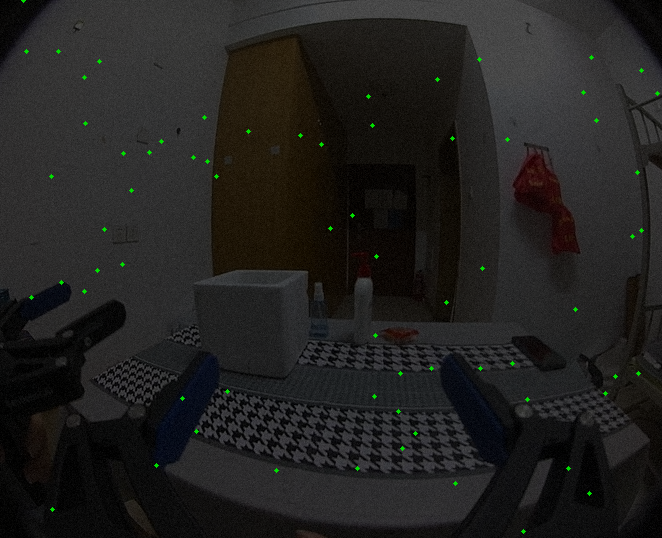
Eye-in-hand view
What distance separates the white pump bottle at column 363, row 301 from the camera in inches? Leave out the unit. 21.7
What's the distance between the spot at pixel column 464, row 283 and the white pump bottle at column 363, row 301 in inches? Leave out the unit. 66.3
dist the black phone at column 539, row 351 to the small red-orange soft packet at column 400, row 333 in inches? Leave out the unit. 13.0
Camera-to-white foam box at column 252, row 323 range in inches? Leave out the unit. 16.1
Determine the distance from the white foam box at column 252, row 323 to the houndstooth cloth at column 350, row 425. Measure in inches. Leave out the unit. 8.6
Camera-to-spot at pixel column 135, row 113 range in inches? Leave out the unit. 35.4
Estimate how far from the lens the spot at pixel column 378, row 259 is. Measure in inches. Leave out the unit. 158.9
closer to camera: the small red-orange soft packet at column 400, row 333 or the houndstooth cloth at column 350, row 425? houndstooth cloth
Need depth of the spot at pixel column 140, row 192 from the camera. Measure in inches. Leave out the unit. 41.9
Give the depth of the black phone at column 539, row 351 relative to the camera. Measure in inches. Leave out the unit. 16.7
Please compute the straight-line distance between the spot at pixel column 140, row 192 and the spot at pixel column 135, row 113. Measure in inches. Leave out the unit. 17.1
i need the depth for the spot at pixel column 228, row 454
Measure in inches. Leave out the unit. 9.2
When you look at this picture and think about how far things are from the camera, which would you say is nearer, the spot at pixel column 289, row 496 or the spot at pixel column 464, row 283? spot at pixel column 289, row 496
